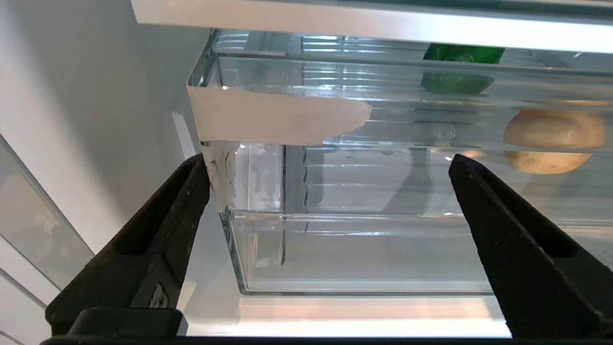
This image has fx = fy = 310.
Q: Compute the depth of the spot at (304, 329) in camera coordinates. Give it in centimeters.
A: approximately 18.7 cm
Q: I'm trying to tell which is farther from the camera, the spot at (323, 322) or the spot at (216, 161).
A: the spot at (323, 322)
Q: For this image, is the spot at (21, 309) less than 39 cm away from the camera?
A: yes
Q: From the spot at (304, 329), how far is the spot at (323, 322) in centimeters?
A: approximately 1.2 cm
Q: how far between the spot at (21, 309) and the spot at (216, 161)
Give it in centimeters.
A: approximately 18.9 cm
